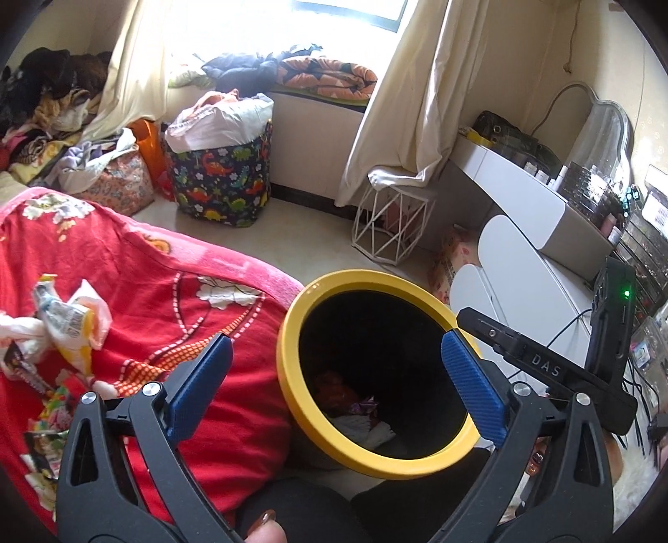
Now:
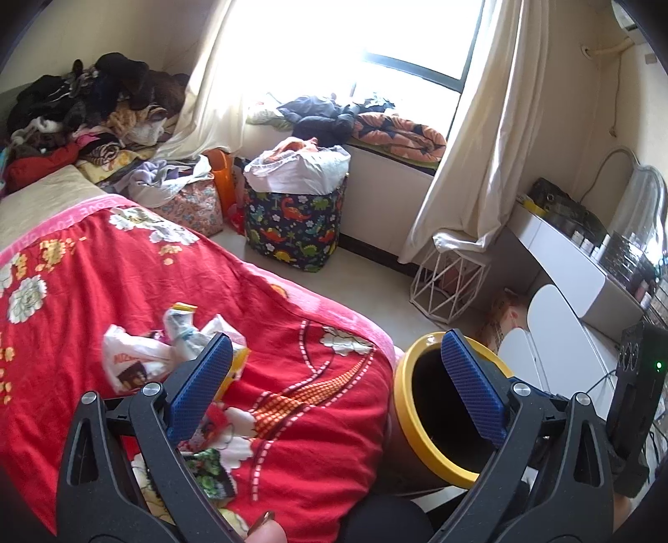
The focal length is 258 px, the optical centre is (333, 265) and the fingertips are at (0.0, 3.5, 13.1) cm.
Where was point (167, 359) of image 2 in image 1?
[41, 335]
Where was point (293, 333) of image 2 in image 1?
[166, 289]
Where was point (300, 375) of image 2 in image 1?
[170, 337]
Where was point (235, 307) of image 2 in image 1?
[113, 271]
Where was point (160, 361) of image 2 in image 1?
[34, 339]
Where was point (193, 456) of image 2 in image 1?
[58, 435]
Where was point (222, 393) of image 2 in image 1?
[89, 365]
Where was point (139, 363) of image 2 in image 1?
[14, 343]
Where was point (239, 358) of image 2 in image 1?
[87, 322]
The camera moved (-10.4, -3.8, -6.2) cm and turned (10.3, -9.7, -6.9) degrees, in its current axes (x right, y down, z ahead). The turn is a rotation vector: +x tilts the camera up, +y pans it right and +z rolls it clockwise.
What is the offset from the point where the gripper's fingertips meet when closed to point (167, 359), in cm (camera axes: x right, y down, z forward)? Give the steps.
Same point in image 1: (41, 335)
Lens distortion: too large to triangulate
Depth ≈ 21.2 cm
Right of the camera ≈ -17.2 cm
Down from the camera ≈ 9.6 cm
From the fingertips = (right, down, depth) − fingertips = (-17.2, 9.6, 21.2) − (0.0, 3.5, 13.1) = (-17.2, 6.1, 8.1) cm
Between the fingers? no
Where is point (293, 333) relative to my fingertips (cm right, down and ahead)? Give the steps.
Same point in image 1: (166, 289)
Lens distortion: too large to triangulate
Depth ≈ 34.6 cm
Right of the camera ≈ -5.5 cm
Down from the camera ≈ 9.4 cm
From the fingertips = (right, down, depth) − fingertips = (-5.5, 9.4, 34.6) − (0.0, 3.5, 13.1) = (-5.5, 5.9, 21.5) cm
Between the fingers? no
